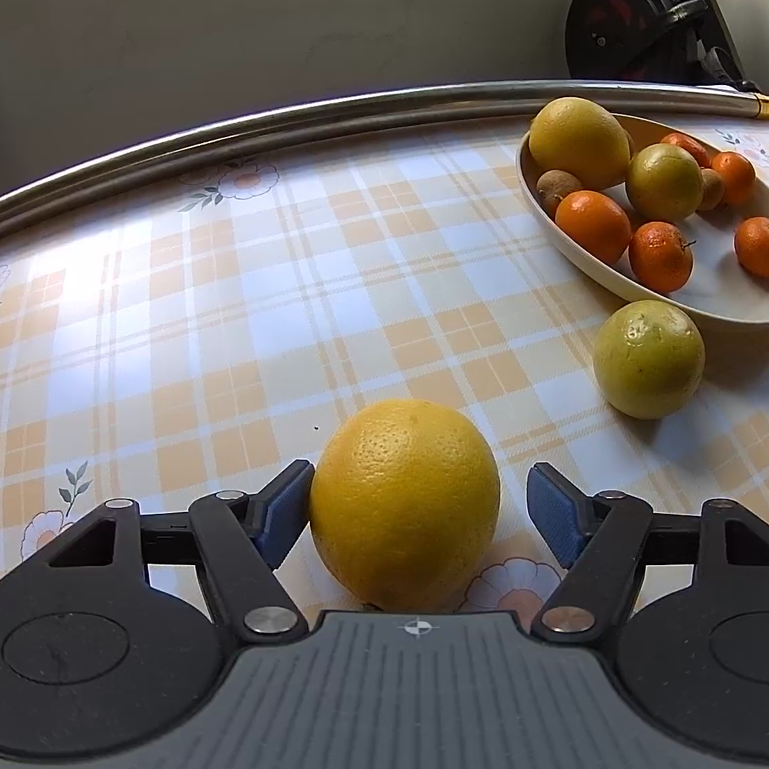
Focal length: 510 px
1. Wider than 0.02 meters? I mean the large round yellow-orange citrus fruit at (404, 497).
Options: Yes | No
Yes
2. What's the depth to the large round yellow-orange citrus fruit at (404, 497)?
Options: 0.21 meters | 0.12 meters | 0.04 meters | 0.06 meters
0.12 meters
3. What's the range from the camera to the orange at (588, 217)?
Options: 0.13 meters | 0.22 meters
0.22 meters
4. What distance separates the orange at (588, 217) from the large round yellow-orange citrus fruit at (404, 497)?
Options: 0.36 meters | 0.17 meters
0.17 meters
